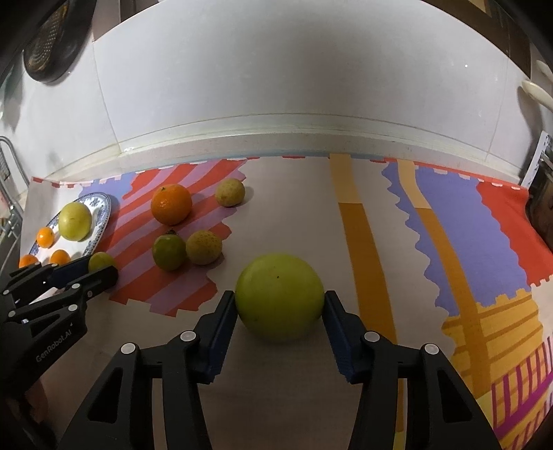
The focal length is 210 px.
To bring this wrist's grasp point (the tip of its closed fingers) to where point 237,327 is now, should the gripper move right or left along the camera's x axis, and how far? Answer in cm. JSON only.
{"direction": "left", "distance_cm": 2.8}

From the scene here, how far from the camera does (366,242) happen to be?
0.167 m

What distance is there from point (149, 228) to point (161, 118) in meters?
0.154

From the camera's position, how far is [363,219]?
18.4 centimetres

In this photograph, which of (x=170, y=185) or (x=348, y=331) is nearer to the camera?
(x=348, y=331)

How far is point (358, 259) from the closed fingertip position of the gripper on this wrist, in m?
0.068

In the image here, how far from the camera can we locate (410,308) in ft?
0.410

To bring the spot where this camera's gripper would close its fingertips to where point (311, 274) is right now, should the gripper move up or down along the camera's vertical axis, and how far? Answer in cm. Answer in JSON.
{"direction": "up", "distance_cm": 1.9}

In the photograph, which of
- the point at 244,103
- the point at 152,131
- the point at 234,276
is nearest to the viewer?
the point at 234,276

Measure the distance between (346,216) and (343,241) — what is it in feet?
0.099

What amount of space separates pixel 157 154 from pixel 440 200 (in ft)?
1.218

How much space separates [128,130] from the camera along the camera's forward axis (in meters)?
0.225

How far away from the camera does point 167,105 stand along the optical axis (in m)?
0.205

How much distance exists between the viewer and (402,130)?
0.211 meters

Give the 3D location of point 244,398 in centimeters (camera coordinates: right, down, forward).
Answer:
(-2.0, 9.1, 9.5)

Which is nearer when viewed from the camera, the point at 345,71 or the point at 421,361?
the point at 421,361

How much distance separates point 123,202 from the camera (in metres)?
0.226

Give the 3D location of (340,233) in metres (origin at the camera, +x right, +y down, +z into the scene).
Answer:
(0.051, -0.004, 0.175)

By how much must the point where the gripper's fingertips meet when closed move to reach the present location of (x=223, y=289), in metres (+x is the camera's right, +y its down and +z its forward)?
(-0.041, 0.000, 0.015)

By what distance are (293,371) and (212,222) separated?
14.2 centimetres

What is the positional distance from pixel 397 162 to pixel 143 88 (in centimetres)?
34.0

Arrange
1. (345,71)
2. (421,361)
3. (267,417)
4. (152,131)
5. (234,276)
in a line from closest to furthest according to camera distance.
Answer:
1. (421,361)
2. (267,417)
3. (234,276)
4. (345,71)
5. (152,131)

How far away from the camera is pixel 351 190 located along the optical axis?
21.1 cm

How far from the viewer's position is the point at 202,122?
22.7 centimetres

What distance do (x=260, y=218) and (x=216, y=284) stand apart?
0.073 m

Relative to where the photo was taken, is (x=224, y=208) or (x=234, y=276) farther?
(x=224, y=208)

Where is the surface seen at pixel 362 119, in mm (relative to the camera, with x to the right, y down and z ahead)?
(98, -142, 213)
